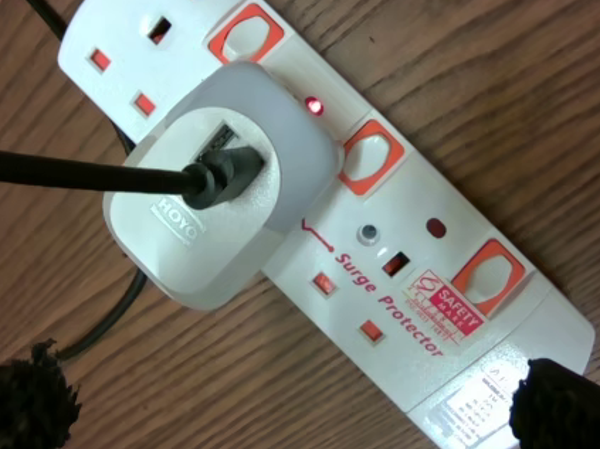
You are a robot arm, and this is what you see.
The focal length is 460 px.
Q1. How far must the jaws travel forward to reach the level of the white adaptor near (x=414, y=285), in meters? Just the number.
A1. 0.051

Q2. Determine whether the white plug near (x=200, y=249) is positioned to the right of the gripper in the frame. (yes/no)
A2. No.

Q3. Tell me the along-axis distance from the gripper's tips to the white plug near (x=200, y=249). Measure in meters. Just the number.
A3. 0.035

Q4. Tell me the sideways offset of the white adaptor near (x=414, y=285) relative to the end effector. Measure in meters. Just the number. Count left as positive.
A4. -0.035

